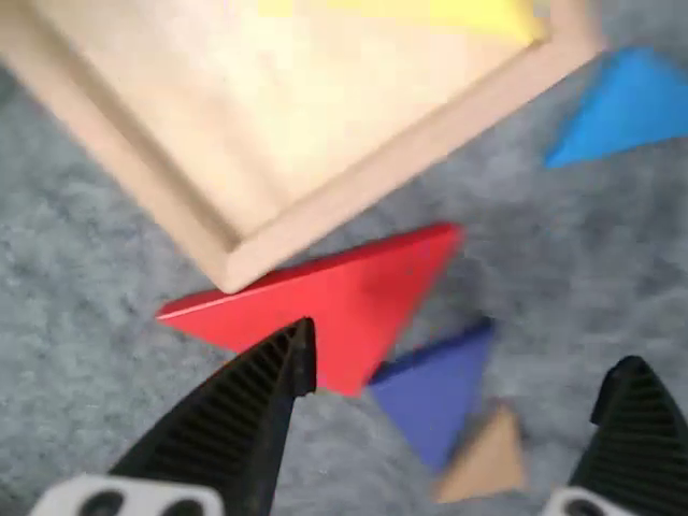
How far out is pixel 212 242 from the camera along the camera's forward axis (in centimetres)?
14.2

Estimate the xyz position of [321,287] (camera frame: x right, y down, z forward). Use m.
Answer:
(-0.010, 0.009, 0.149)

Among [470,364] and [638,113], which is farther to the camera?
[470,364]

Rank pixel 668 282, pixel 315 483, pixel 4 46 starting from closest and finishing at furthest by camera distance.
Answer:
pixel 4 46
pixel 668 282
pixel 315 483

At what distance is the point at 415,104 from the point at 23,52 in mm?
103

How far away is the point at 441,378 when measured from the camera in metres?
0.163

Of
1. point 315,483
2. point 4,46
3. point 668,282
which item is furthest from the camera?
point 315,483

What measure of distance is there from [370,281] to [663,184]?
92 mm

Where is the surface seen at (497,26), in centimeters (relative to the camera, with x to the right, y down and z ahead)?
(3.6, -5.9, 12.3)

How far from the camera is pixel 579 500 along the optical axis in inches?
2.78

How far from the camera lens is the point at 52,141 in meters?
0.139

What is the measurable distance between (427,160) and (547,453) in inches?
5.01

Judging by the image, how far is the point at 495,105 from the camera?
128mm

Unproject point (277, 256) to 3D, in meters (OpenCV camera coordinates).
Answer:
(-0.023, -0.001, 0.143)

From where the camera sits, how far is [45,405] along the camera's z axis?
179 millimetres

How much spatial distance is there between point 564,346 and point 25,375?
190 mm

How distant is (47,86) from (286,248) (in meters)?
0.075

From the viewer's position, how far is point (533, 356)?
0.170m

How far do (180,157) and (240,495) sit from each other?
0.318 ft

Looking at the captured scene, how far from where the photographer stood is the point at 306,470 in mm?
191

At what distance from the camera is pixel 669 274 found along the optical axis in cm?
15.6

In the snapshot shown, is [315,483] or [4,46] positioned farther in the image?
[315,483]
